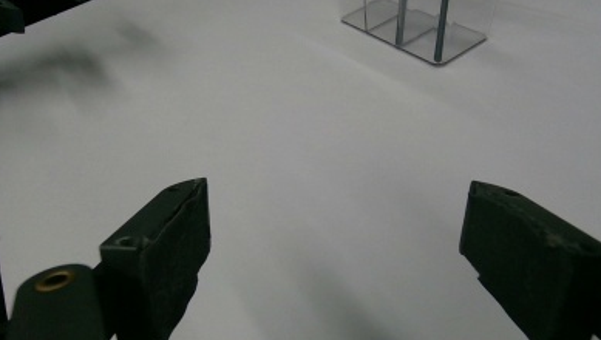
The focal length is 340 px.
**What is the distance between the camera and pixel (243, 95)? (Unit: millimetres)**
approximately 286 mm

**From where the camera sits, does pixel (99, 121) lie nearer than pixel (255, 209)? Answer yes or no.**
no

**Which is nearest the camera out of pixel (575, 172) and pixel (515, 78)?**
pixel (575, 172)

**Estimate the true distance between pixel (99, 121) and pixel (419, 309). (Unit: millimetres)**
approximately 305 mm

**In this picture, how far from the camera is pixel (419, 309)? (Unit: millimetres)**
approximately 148 mm

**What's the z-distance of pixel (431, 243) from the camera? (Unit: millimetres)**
approximately 166 mm

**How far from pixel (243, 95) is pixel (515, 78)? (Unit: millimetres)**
approximately 206 mm

